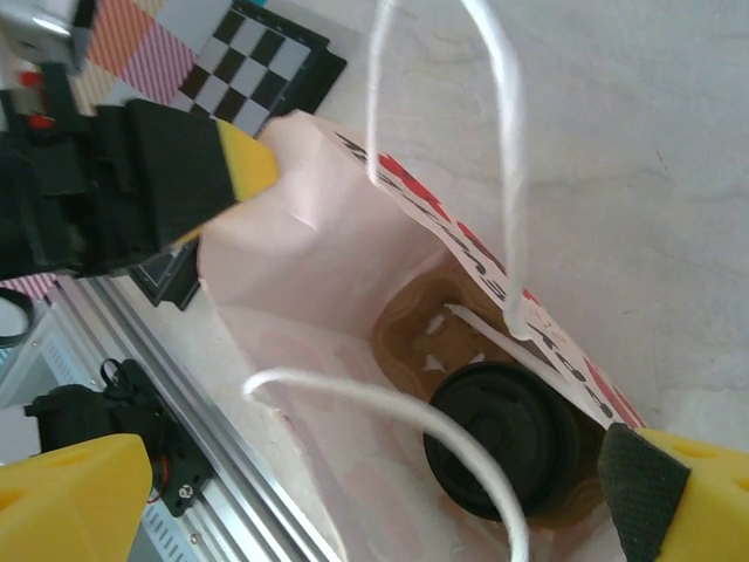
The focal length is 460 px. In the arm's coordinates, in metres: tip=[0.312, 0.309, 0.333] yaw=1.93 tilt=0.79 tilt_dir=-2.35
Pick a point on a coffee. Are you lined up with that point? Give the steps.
Coffee: at (497, 433)
Spot straight below the gripper: (505, 416)
Error right in the picture ≈ -0.005 m
Error up in the picture ≈ -0.010 m
Picture right, in the arm's axes = (cos(yaw), sin(yaw)) = (cos(1.93), sin(1.93)) = (-0.352, 0.936)
Picture up, in the arm's axes = (-sin(yaw), cos(yaw)) = (-0.936, -0.352)
Move = error right × picture right + error up × picture up = -0.005 × (-0.352, 0.936) + (-0.010) × (-0.936, -0.352) = (0.011, -0.001) m
Target = tip + move = (0.312, 0.309) + (0.011, -0.001) = (0.323, 0.308) m
Length of the move = √(0.011² + (-0.001)²) = 0.011 m
Lined up (within 0.02 m)? 0.011 < 0.02, so yes
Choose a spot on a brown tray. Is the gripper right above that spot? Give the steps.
Brown tray: at (410, 334)
Spot straight below the gripper: (505, 416)
Error right in the picture ≈ -0.086 m
Error up in the picture ≈ 0.063 m
Picture right, in the arm's axes = (cos(yaw), sin(yaw)) = (cos(1.93), sin(1.93)) = (-0.352, 0.936)
Picture up, in the arm's axes = (-sin(yaw), cos(yaw)) = (-0.936, -0.352)
Move = error right × picture right + error up × picture up = -0.086 × (-0.352, 0.936) + 0.063 × (-0.936, -0.352) = (-0.029, -0.103) m
Target = tip + move = (0.312, 0.309) + (-0.029, -0.103) = (0.283, 0.206) m
Length of the move = √((-0.029)² + (-0.103)²) = 0.107 m
Lined up (within 0.02 m)? 0.107 ≥ 0.02, so no
